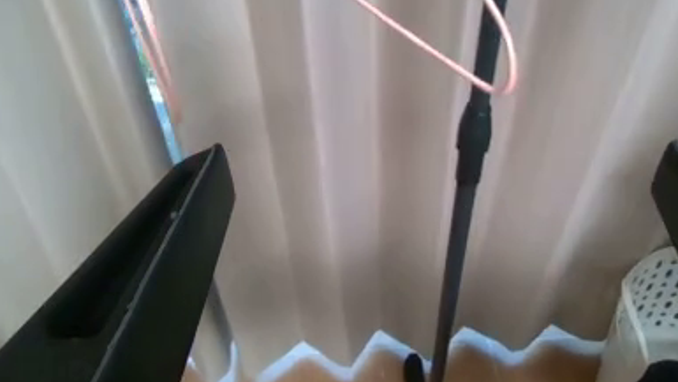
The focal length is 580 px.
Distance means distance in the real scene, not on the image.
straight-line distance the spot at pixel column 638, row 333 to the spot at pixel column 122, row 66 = 83.3 centimetres
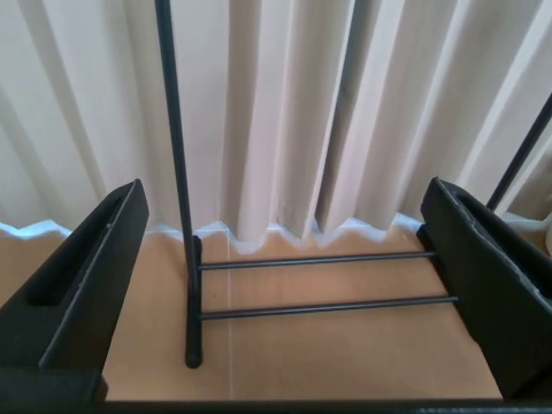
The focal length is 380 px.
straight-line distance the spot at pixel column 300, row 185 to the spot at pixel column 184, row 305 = 47.5 centimetres
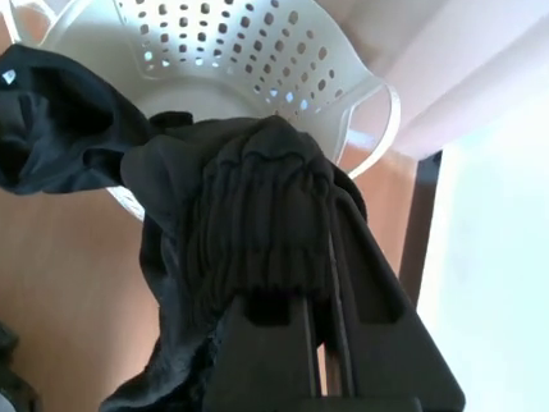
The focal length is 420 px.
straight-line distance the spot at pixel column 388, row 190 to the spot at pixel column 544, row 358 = 48.9 centimetres
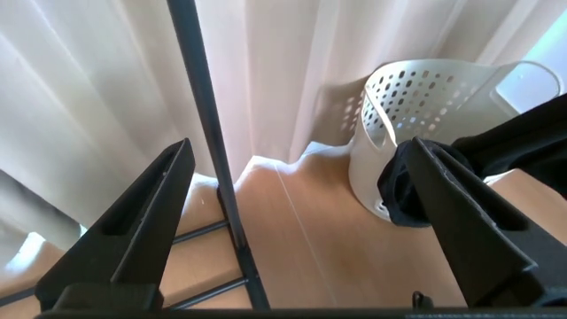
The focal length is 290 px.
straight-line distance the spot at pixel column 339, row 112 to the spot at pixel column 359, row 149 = 15.5 centimetres
